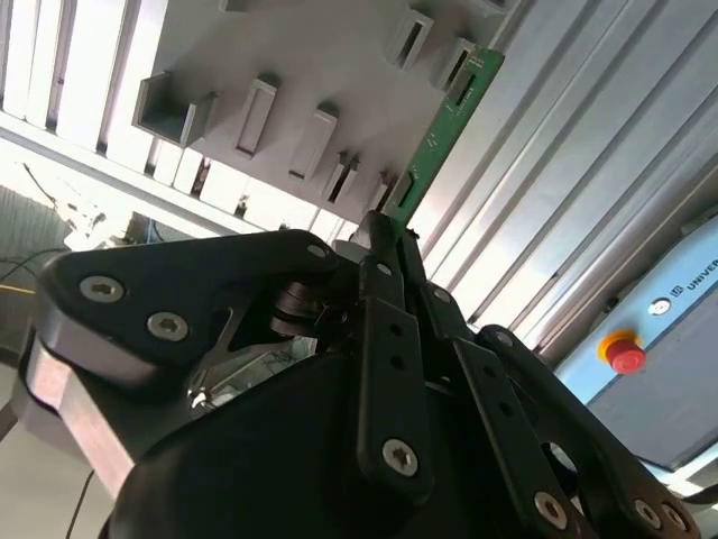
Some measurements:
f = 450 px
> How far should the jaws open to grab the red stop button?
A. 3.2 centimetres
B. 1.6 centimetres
A
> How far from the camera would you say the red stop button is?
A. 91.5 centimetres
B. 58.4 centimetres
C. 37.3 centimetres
C
